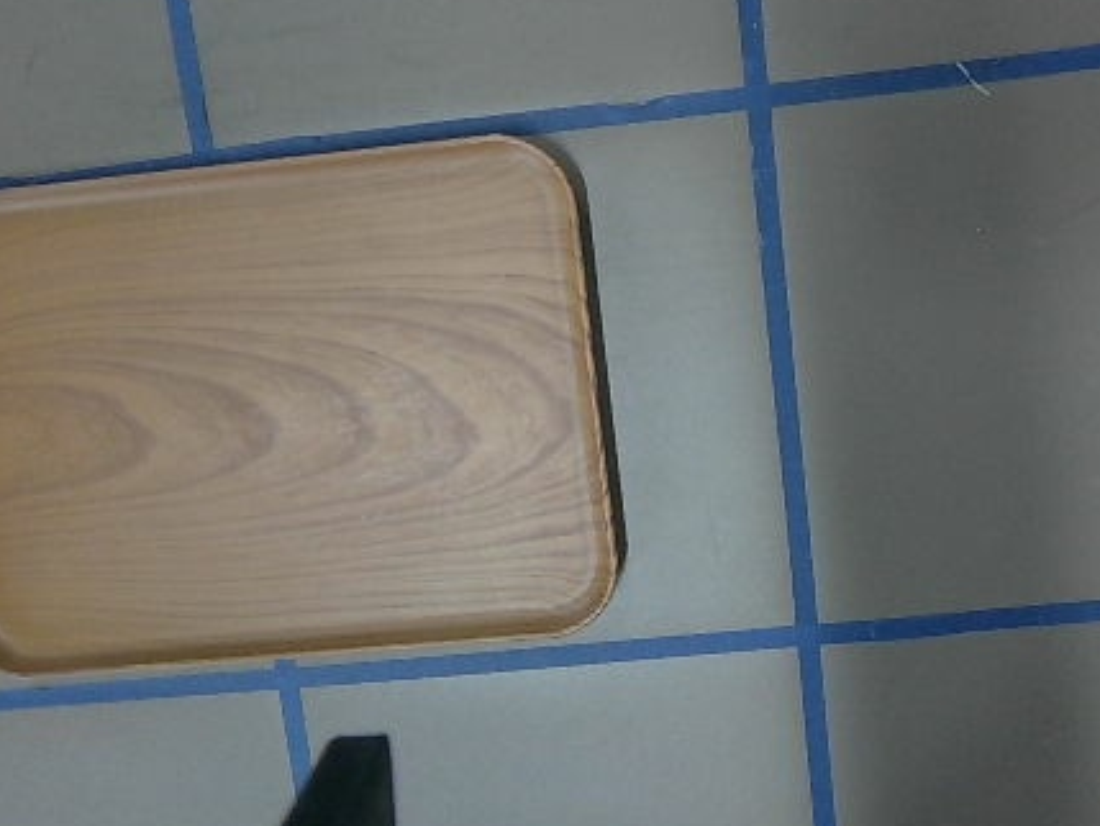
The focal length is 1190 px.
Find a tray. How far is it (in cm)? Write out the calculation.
Position in the image: (247, 409)
Endpoints: (228, 168), (279, 652)
Size in pixels = sqrt((279 - 228)**2 + (652 - 168)**2) = 487 px
True size ~ 22.2 cm
Distance from the camera = focal length * true size / size in pixels = 1190 * 22.2 / 487 = 54.2 cm
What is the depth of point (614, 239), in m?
0.517
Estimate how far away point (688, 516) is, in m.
0.532
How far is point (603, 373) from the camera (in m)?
0.523
